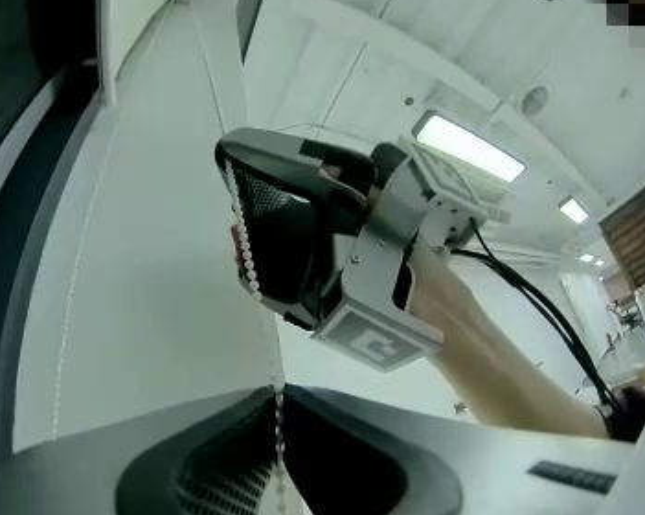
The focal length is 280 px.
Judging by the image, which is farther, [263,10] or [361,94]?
[361,94]

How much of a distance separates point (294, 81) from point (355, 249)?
64.82 inches

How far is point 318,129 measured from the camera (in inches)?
70.02

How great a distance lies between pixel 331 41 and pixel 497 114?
4.185 feet

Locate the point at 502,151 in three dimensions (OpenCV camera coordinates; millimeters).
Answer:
(1386, -787, 1893)

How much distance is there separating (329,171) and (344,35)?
62.63 inches

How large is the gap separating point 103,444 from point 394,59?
1943 mm

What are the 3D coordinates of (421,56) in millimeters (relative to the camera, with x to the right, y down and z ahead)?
(561, -1067, 1278)

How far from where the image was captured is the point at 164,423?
69 millimetres

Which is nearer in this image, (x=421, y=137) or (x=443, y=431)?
(x=443, y=431)

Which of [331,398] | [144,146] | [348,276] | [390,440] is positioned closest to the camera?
[390,440]

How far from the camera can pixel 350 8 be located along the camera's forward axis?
3.266 feet

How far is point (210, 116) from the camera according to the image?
41.1 cm

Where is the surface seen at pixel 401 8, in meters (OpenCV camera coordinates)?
(0.470, -1.332, 1.190)

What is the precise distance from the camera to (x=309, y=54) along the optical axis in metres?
1.323

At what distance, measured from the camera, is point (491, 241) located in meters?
3.471

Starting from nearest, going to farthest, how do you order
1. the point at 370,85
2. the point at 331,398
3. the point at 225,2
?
1. the point at 331,398
2. the point at 225,2
3. the point at 370,85

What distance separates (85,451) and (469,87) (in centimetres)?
207.9

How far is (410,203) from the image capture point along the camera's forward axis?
16.8 cm

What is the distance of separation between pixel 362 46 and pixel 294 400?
1.789m

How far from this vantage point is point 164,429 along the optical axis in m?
0.066

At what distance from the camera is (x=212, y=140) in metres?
0.383

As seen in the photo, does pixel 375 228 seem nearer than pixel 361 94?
Yes
